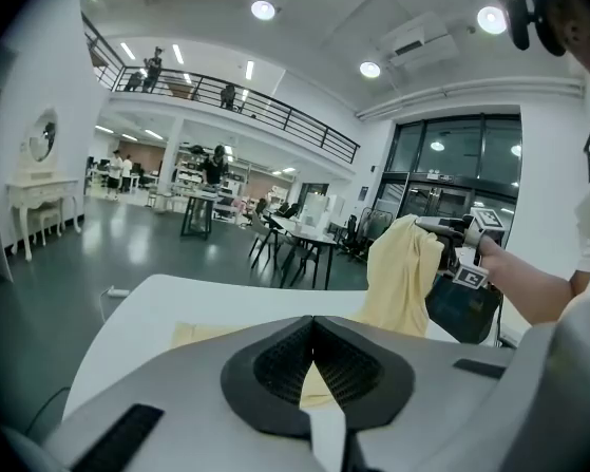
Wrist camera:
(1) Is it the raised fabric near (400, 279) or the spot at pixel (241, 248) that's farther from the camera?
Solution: spot at pixel (241, 248)
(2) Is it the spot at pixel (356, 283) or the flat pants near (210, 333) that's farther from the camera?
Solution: spot at pixel (356, 283)
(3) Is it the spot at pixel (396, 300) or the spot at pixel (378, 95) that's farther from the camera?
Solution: spot at pixel (378, 95)
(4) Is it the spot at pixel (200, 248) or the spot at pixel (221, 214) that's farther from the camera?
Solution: spot at pixel (221, 214)
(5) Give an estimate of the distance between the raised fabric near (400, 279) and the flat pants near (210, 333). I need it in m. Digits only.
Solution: 0.44
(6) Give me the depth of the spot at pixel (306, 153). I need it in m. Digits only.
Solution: 4.49
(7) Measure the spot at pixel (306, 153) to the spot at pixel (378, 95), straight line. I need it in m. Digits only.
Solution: 3.46
